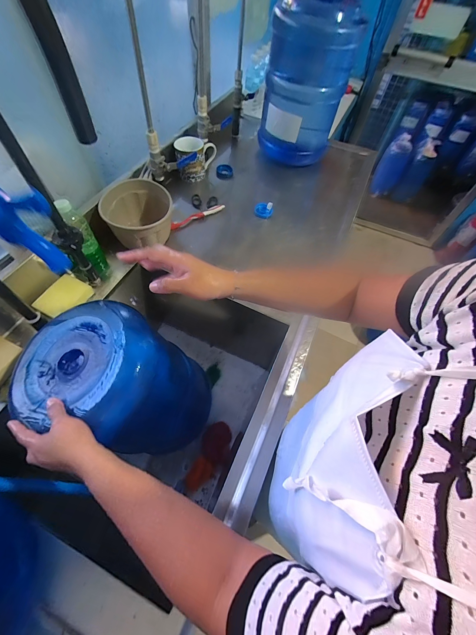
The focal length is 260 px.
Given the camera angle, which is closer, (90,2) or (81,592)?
(81,592)

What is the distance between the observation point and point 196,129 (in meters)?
0.809

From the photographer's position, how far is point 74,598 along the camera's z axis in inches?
14.64

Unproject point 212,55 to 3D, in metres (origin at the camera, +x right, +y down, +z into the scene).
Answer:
(-0.083, -0.868, 0.860)

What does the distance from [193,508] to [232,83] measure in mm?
1185

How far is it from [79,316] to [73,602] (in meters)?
0.421

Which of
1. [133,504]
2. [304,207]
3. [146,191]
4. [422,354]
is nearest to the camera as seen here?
[422,354]

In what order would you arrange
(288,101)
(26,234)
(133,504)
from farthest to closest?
(288,101) > (133,504) > (26,234)

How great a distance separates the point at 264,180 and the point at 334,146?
33.9 cm

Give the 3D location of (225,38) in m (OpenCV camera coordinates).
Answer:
(-0.039, -0.883, 0.822)

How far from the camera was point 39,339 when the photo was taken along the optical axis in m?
0.463

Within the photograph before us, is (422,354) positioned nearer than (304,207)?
Yes

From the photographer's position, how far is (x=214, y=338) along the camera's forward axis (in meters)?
0.898

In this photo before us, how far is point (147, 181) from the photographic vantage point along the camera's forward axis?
0.670 meters

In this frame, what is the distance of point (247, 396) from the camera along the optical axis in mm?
858

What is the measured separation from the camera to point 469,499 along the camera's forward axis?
0.531 feet

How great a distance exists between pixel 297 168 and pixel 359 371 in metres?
0.858

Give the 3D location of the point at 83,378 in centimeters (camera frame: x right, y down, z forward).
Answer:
(-24.4, 9.5, 40.8)

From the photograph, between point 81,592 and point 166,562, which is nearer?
point 166,562

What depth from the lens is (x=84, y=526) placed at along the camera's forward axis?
0.437 m

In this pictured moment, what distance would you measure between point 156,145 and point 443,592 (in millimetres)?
802

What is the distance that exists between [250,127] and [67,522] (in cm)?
140.4

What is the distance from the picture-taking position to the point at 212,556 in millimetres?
276
